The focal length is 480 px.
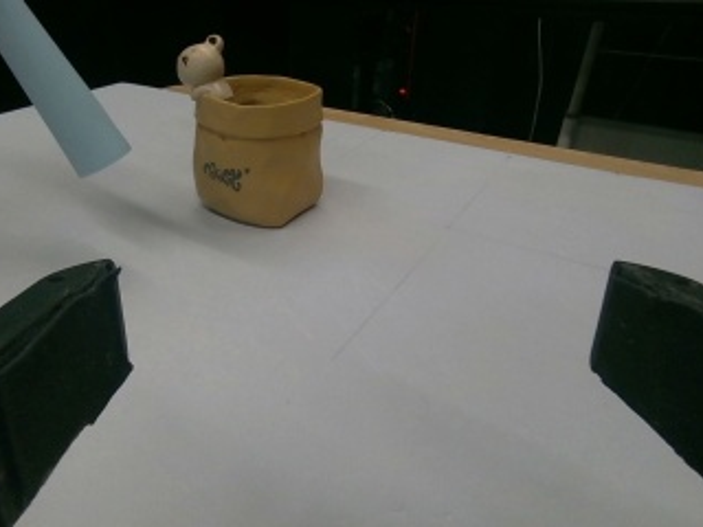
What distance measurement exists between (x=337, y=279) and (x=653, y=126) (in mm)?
1582

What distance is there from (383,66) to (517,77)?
575 millimetres

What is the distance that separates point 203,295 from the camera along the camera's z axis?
0.782 feet

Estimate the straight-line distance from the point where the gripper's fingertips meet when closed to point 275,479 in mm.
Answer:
83

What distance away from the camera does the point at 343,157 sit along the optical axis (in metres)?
0.405

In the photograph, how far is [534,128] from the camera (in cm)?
163.6

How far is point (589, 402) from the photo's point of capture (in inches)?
7.41

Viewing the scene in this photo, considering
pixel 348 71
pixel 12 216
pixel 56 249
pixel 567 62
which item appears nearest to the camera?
pixel 56 249

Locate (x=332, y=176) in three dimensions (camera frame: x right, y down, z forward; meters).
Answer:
(-0.015, -0.067, 0.368)

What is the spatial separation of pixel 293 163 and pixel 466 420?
174mm

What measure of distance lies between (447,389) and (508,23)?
165.3 cm

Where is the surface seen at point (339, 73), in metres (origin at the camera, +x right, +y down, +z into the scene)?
(-0.048, -0.702, 1.761)

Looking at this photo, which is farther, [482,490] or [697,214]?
[697,214]

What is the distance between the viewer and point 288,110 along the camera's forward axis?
26.4 centimetres

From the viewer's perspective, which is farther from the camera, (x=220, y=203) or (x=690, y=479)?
(x=220, y=203)

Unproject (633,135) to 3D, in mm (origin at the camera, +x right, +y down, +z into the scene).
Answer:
(857, -392, 1512)

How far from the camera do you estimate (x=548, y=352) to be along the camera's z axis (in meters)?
0.211

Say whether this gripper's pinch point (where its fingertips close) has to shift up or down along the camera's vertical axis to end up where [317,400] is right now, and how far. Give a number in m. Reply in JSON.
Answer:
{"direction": "down", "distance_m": 0.047}

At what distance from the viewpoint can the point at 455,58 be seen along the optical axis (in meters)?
1.717

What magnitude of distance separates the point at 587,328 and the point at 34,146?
463 mm

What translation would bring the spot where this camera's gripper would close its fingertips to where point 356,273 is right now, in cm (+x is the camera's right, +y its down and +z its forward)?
(0.2, -0.1, 14.6)

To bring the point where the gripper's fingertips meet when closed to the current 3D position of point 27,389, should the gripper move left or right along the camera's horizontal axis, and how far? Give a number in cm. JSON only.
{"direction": "left", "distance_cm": 4.2}

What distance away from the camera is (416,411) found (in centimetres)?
18.2

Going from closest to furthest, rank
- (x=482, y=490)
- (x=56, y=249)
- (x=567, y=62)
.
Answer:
(x=482, y=490) → (x=56, y=249) → (x=567, y=62)

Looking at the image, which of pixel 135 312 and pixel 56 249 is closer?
pixel 135 312

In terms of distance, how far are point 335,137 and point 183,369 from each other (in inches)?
12.03

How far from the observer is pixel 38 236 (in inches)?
11.18
